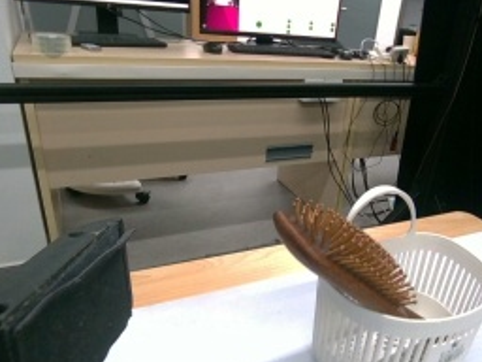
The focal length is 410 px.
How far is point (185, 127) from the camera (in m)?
1.431
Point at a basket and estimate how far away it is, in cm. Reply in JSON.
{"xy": [390, 357], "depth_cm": 31.6}
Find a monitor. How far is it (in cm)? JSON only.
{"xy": [268, 12], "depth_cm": 169.0}
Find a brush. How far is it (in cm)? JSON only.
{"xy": [332, 247], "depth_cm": 27.4}
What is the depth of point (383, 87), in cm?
134.4
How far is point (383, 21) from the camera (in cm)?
468.7
